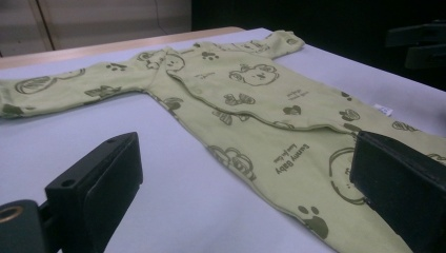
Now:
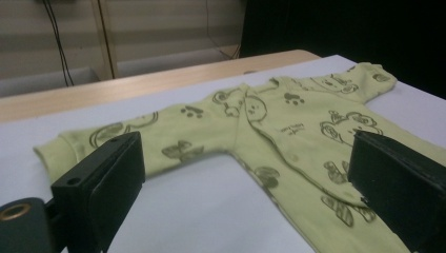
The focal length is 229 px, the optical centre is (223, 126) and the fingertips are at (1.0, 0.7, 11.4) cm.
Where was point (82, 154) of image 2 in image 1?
[8, 95]
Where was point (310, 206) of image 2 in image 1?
[202, 116]
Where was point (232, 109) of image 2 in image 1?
[154, 63]
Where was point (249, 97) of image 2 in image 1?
[169, 55]
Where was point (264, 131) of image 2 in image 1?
[177, 75]
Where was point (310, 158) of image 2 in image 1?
[213, 92]
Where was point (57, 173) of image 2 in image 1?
out of view
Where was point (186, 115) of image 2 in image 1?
[111, 69]
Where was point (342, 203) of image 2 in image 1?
[226, 114]
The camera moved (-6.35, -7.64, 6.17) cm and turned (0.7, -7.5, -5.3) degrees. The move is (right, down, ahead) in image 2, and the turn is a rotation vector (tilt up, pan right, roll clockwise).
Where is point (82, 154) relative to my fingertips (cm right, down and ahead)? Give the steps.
In image 1: (8, 95)
Lens distortion: small
Without the rotation = (8, 95) rotated by (-0.7, 7.5, 5.3) degrees = (62, 84)
Disparity in y = 84 − 154 = -70 px
Pixels from centre = 84 − 126 = -42 px
Depth = (focal length × move down − pixels from centre × move ahead) / disparity = (229 × (-7.64) − (-42) × 6.17) / (-70) = (-1749.56 − (-259.14)) / (-70) = -1490.42 / (-70) = 21.3 cm
Right of the camera = (x − centre x) × depth / focal length = (82 − 223) × 21.3 / 229 = -13.1 cm
Down from the camera = (y − centre y) × depth / focal length = (154 − 126) × 21.3 / 229 = 2.6 cm
Offset = (right, down, depth) − fingertips = (-13.1, 2.6, 21.3) − (1.0, 0.7, 11.4) = (-14.1, 1.9, 9.9) cm
Would the fingertips close on that exact spot? no
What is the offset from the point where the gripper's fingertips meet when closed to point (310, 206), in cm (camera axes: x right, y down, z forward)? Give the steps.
In image 1: (202, 116)
Lens distortion: small
Without the rotation = (202, 116) rotated by (-0.7, 7.5, 5.3) degrees = (233, 118)
Disparity in y = 118 − 206 = -88 px
Pixels from centre = 118 − 126 = -8 px
Depth = (focal length × move down − pixels from centre × move ahead) / disparity = (229 × (-7.64) − (-8) × 6.17) / (-88) = (-1749.56 − (-49.36)) / (-88) = -1700.2 / (-88) = 19.3 cm
Right of the camera = (x − centre x) × depth / focal length = (310 − 223) × 19.3 / 229 = 7.3 cm
Down from the camera = (y − centre y) × depth / focal length = (206 − 126) × 19.3 / 229 = 6.7 cm
Offset = (right, down, depth) − fingertips = (7.3, 6.7, 19.3) − (1.0, 0.7, 11.4) = (6.3, 6.0, 7.9) cm
Would the fingertips close on that exact spot? no
